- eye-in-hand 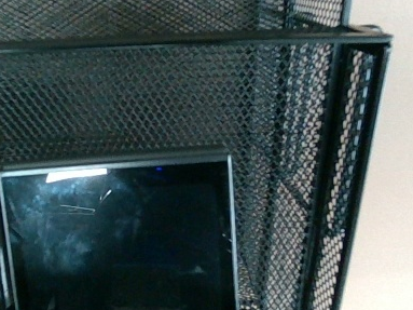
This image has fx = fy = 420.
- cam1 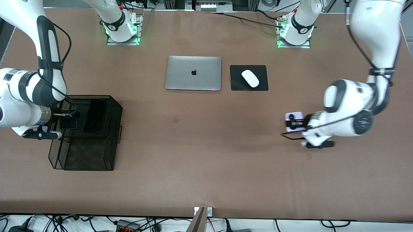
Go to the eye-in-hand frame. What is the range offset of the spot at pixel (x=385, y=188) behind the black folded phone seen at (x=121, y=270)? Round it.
About 22 cm
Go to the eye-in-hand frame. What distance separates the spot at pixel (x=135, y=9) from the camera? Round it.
About 27 cm
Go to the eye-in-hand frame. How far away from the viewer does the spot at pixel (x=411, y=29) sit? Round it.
About 31 cm
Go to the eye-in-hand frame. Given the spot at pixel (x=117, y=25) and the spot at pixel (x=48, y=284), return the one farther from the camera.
The spot at pixel (x=117, y=25)
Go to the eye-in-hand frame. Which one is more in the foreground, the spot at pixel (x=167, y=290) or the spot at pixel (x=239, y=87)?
The spot at pixel (x=167, y=290)
